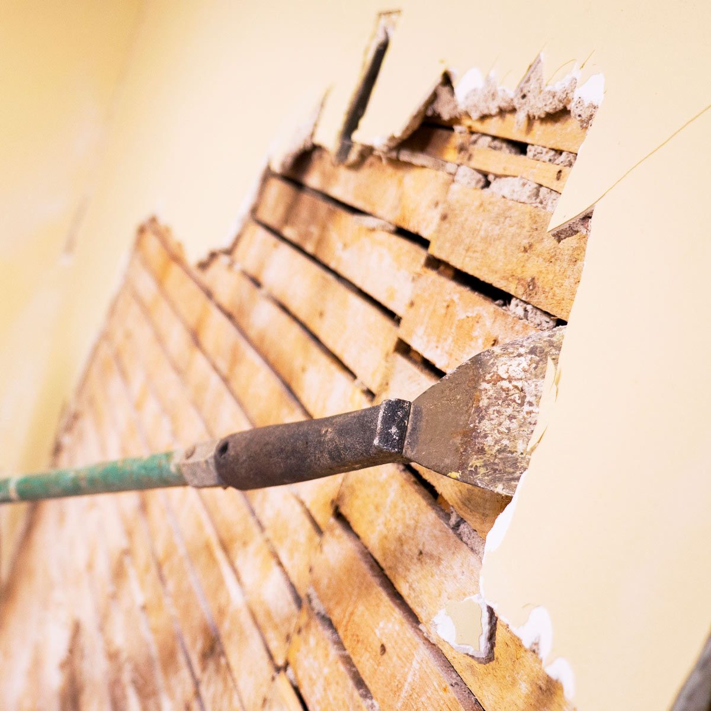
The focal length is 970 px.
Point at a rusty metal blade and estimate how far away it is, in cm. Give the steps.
Position in the image: (484, 415)
Edge pixels: (436, 470), (561, 326)
Size in pixels = sqrt((561 - 436)^2 + (470 - 326)^2) = 191 px
Physical size: about 9.5 cm
Depth = focal length * physical size / size in pixels = 970 * 9.5 / 191 = 48.2 cm
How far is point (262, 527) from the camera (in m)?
0.733
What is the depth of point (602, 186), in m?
0.479
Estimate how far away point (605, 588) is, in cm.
43.6
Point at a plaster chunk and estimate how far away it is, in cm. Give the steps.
Position in the image: (466, 625)
Edge pixels: (447, 603), (490, 653)
Size in pixels = sqrt((490 - 447)^2 + (653 - 603)^2) = 66 px
Physical size: about 3.5 cm
Depth = focal length * physical size / size in pixels = 970 * 3.5 / 66 = 51.4 cm
